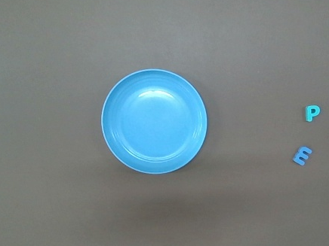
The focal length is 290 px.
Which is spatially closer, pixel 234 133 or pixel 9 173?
pixel 234 133

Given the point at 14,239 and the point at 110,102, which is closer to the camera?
the point at 110,102

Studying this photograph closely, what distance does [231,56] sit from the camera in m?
0.559

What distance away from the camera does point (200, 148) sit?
0.579m

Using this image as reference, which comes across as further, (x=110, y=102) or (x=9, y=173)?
(x=9, y=173)

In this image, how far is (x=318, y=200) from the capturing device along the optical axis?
0.573 metres

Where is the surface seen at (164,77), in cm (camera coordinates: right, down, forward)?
(0.1, -8.5, 55.8)

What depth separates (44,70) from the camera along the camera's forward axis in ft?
1.919

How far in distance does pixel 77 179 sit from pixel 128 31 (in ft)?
1.008

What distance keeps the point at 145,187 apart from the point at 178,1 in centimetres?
36.1

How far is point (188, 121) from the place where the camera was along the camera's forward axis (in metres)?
0.569

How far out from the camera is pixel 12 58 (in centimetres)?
58.7

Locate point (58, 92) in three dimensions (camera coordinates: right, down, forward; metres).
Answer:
(-0.200, -0.056, 0.587)

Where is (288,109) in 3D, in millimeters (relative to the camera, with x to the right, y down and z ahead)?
(245, -27, 561)

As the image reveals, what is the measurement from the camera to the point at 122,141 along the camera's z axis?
1.892ft

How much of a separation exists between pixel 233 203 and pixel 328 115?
262 mm

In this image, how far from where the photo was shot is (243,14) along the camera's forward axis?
0.551m

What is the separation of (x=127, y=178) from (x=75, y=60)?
246mm

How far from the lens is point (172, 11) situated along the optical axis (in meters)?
0.559

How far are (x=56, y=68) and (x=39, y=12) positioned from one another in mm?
103

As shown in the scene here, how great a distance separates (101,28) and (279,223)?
528 mm
